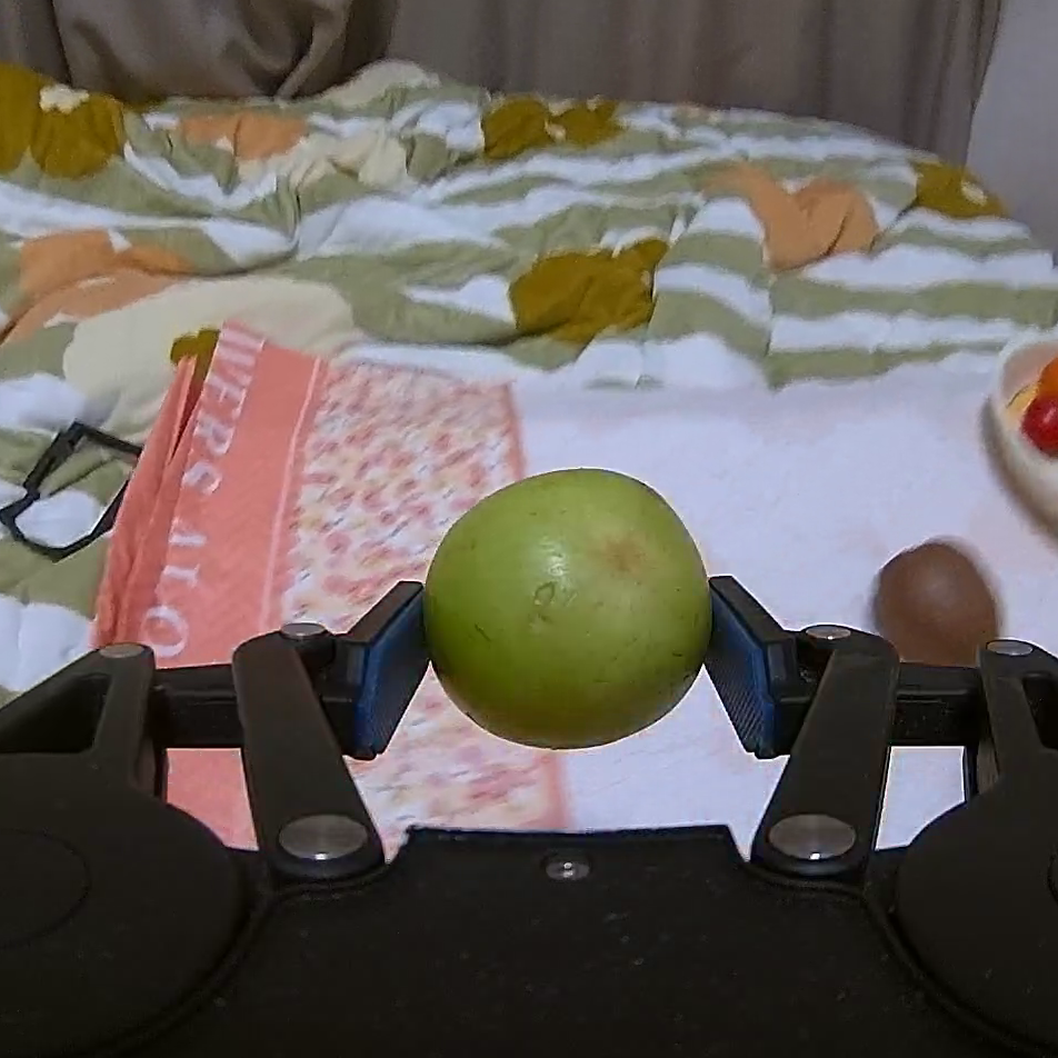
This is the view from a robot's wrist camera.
<question>What would you say the width of the green fruit at 570,590 is?</question>
<answer>Close to 46 millimeters.</answer>
<question>The green fruit at 570,590 is how far from the camera?</question>
<answer>The camera is 121 millimeters from the green fruit at 570,590.</answer>
